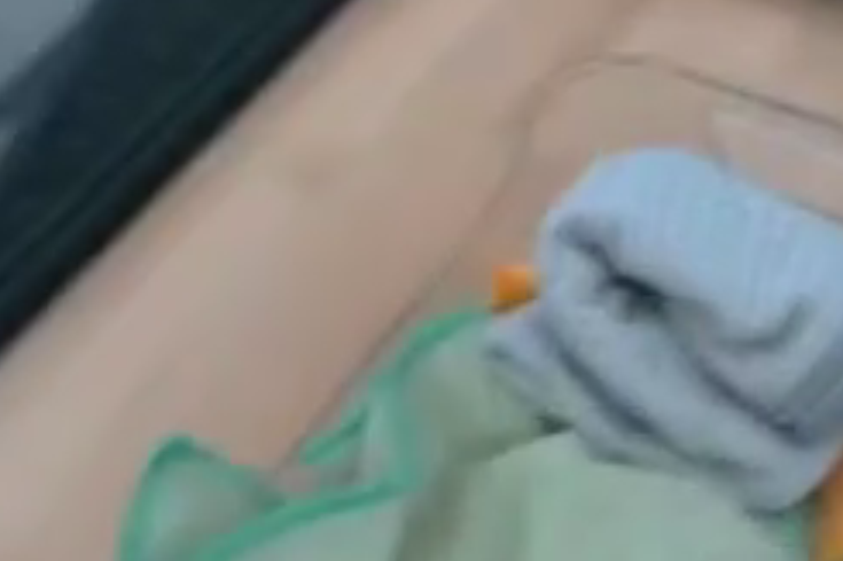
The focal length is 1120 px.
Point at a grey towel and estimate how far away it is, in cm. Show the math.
Location: (703, 342)
Endpoints: (637, 462), (766, 192)
Apparent span = sqrt((766 - 637)^2 + (462 - 192)^2) = 299 px
Actual span: about 8.2 cm
Distance from the camera = focal length * actual span / apparent span = 1120 * 8.2 / 299 = 30.7 cm
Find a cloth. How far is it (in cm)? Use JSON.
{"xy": [435, 487], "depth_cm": 29.6}
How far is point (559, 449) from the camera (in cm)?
30.4
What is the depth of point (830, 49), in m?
0.499
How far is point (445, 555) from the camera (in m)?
0.299
